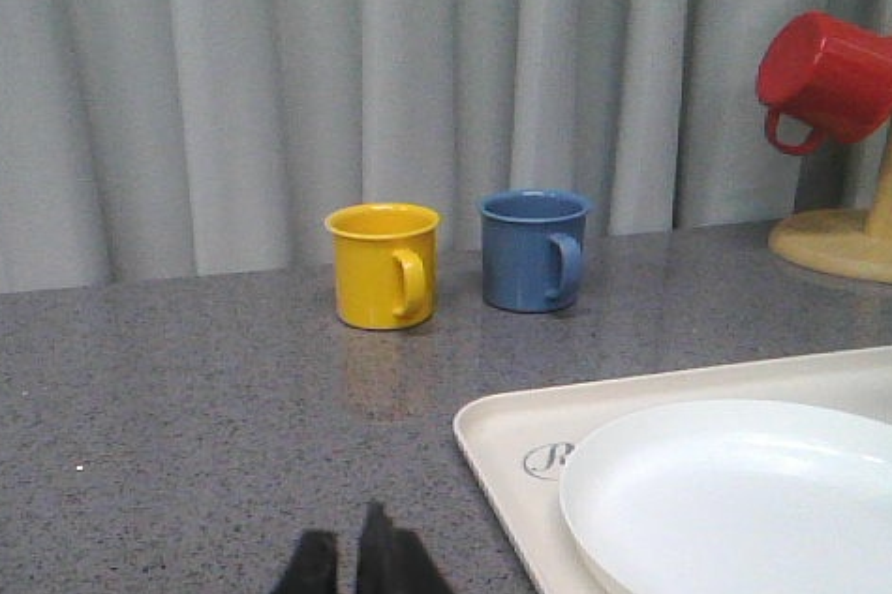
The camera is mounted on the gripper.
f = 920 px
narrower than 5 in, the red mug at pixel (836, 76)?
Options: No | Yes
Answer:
Yes
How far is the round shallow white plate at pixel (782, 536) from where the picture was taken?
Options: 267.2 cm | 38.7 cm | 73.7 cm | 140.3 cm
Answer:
38.7 cm
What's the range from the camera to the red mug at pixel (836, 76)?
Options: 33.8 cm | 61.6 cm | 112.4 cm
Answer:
61.6 cm
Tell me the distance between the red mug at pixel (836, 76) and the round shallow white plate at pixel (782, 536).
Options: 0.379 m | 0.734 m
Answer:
0.379 m
